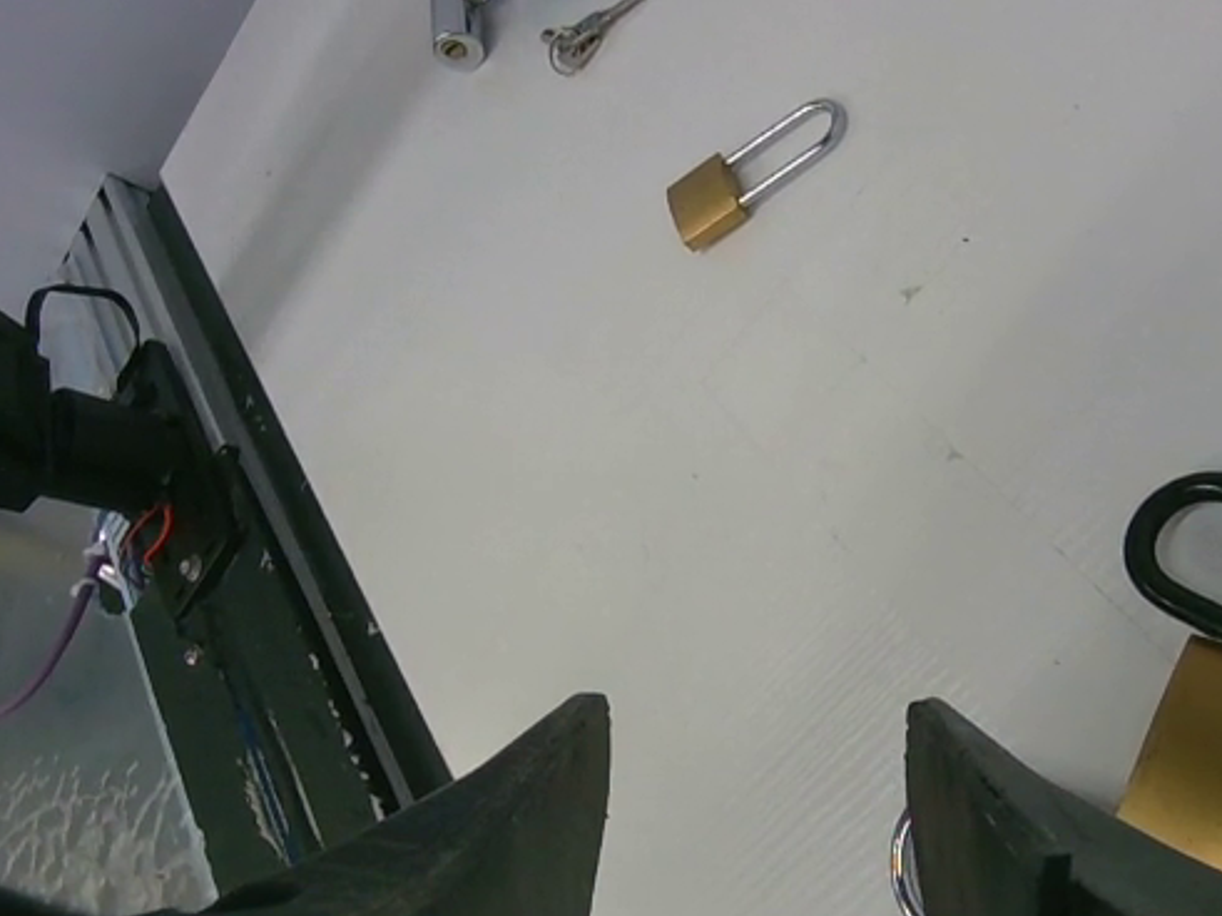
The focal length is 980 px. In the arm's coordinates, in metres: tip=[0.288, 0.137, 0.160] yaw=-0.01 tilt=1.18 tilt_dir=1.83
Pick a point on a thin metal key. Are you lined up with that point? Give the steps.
Thin metal key: pixel (571, 43)
Spot straight below the gripper: (1055, 771)
Error right in the image ≈ -0.190 m
Error up in the image ≈ 0.329 m
Image right, in the arm's axes = (cos(yaw), sin(yaw)) = (cos(-0.01), sin(-0.01)) = (1.000, -0.010)
Image up, in the arm's axes = (-sin(yaw), cos(yaw)) = (0.010, 1.000)
Move = error right · image right + error up · image up = -0.190 · (1.000, -0.010) + 0.329 · (0.010, 1.000) = (-0.187, 0.331) m
Target = tip + move = (0.288, 0.137) + (-0.187, 0.331) = (0.101, 0.468) m
Distance to move = √((-0.187)² + 0.331²) = 0.380 m
Lined up (within 0.02 m)? 0.380 ≥ 0.02, so no
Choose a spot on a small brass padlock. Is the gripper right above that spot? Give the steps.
Small brass padlock: pixel (710, 205)
Spot straight below the gripper: (1055, 771)
Error right in the image ≈ -0.110 m
Error up in the image ≈ 0.214 m
Image right, in the arm's axes = (cos(yaw), sin(yaw)) = (cos(-0.01), sin(-0.01)) = (1.000, -0.010)
Image up, in the arm's axes = (-sin(yaw), cos(yaw)) = (0.010, 1.000)
Move = error right · image right + error up · image up = -0.110 · (1.000, -0.010) + 0.214 · (0.010, 1.000) = (-0.108, 0.215) m
Target = tip + move = (0.288, 0.137) + (-0.108, 0.215) = (0.180, 0.352) m
Distance to move = √((-0.108)² + 0.215²) = 0.241 m
Lined up (within 0.02 m)? 0.241 ≥ 0.02, so no
